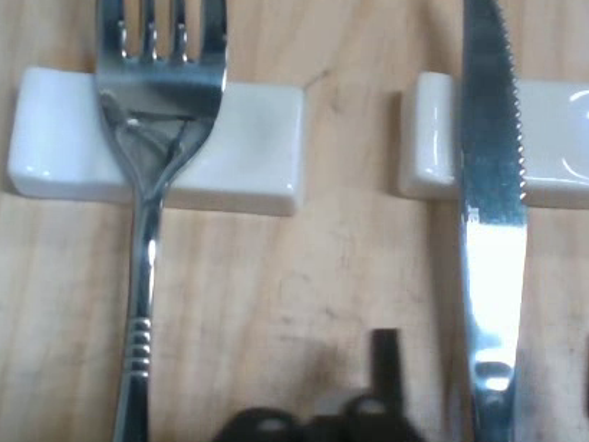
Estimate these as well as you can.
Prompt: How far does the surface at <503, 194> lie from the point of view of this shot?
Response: Its depth is about 22.3 centimeters.

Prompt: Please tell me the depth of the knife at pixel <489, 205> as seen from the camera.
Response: 22.3 centimeters from the camera.

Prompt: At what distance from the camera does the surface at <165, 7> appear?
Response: Somewhere near 23.6 centimeters.

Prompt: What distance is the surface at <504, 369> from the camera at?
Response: 21.7 centimeters or so.

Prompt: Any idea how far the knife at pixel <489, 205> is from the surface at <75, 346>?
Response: They're about 11.3 centimeters apart.

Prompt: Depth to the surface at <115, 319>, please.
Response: Somewhere near 23.0 centimeters.

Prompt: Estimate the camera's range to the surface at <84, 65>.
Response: I'd estimate 24.9 centimeters.

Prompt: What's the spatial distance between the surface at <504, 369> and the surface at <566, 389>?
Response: Roughly 2.2 centimeters.

